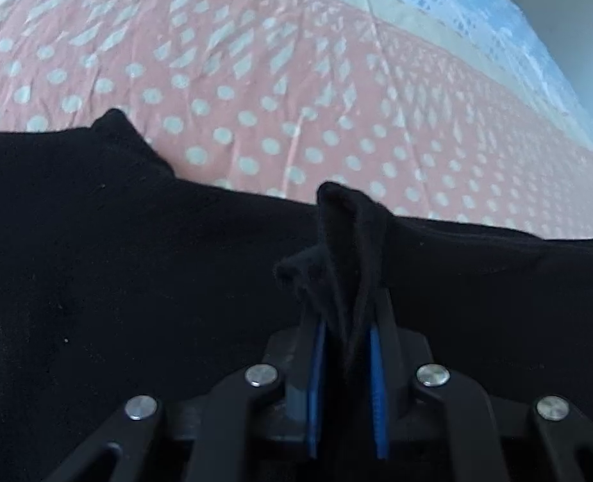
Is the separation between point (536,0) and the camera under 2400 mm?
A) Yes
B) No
A
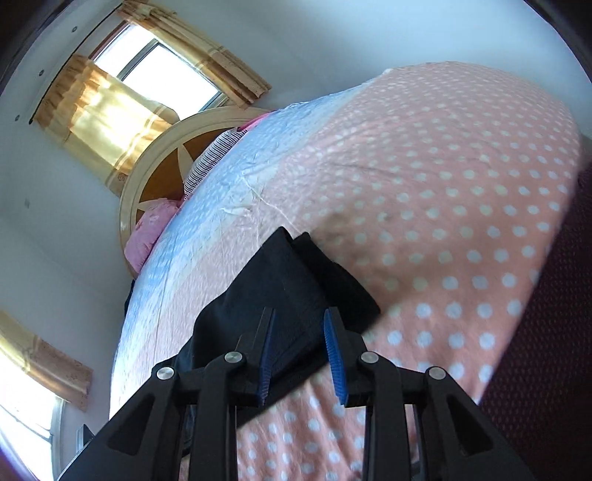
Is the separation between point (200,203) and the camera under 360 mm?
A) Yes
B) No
B
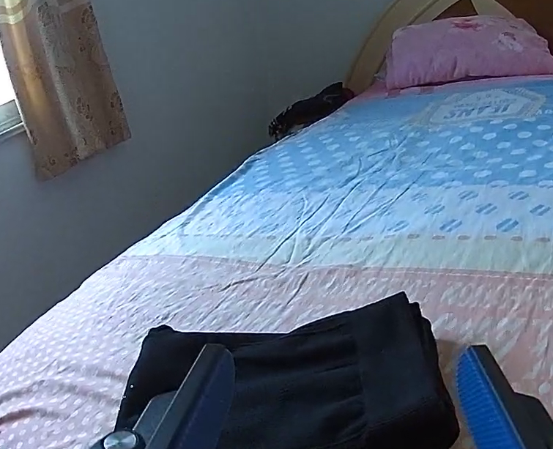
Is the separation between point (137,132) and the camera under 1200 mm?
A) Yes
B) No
B
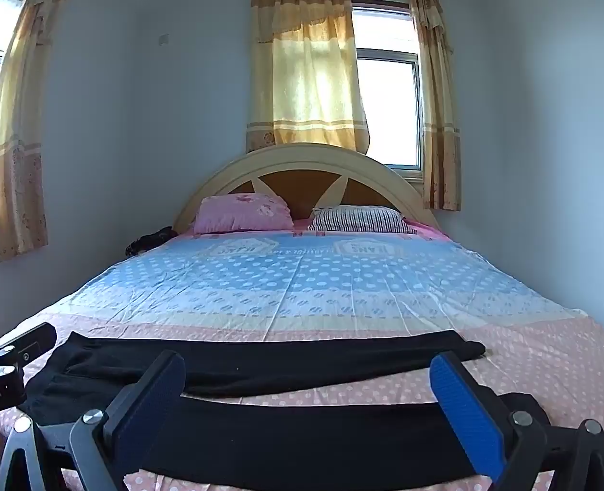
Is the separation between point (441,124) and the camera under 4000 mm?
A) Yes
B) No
A
